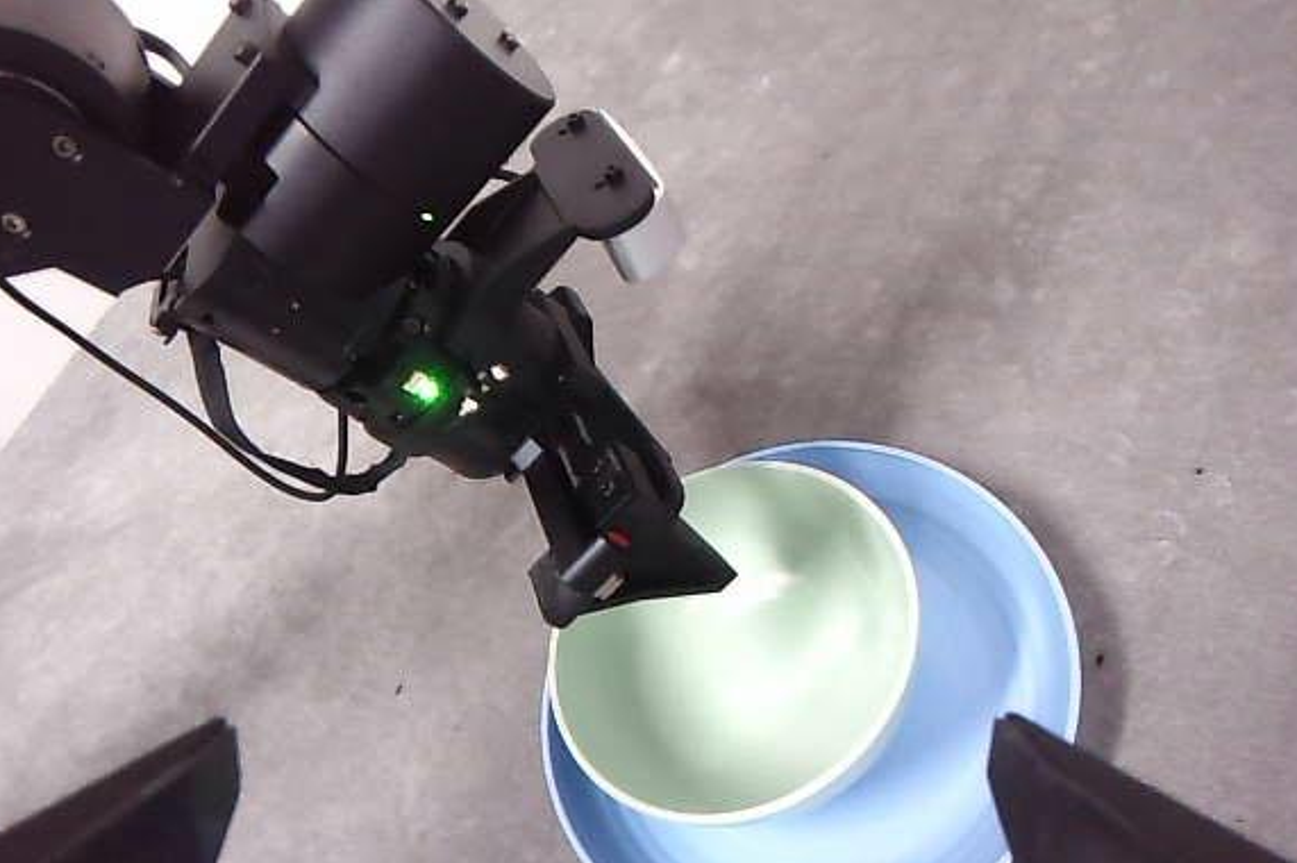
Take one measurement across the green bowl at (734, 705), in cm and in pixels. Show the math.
Physical size ≈ 13.5 cm
Edge pixels: (623, 800), (877, 506)
Size in the image = √((877 − 623)² + (800 − 506)²) = 389 px
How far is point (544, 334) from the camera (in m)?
0.304
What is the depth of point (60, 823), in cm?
9.5
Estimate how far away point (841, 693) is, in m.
0.382
